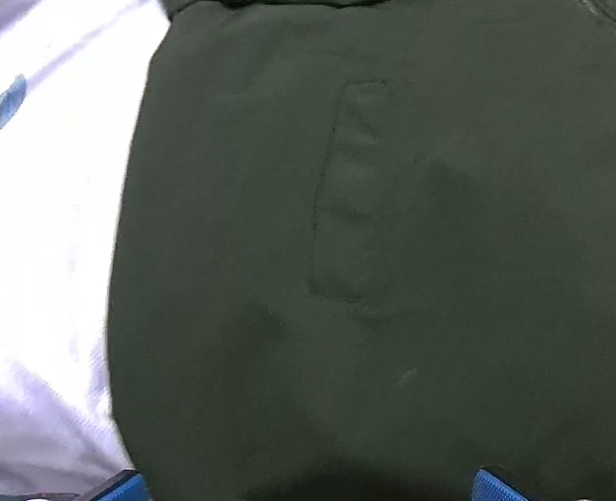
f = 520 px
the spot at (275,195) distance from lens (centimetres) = 20
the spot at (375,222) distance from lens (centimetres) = 19
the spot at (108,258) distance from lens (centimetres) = 20
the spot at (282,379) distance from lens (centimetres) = 17
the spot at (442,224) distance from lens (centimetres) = 19
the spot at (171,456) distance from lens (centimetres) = 17
